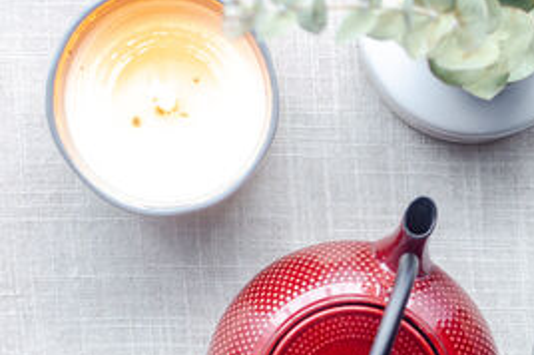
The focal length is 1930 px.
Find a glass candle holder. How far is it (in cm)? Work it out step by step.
Position in the image: (162, 100)
Endpoints: (80, 18), (242, 182)
Apparent size = √((242 − 80)² + (182 − 18)²) = 231 px
Real size ≈ 12.2 cm
Distance from the camera = focal length × real size / apparent size = 1930 × 12.2 / 231 = 101.9 cm
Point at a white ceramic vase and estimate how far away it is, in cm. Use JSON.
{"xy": [455, 100], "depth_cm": 102.2}
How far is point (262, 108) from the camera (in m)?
1.026
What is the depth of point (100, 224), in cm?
105.3
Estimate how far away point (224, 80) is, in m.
1.031
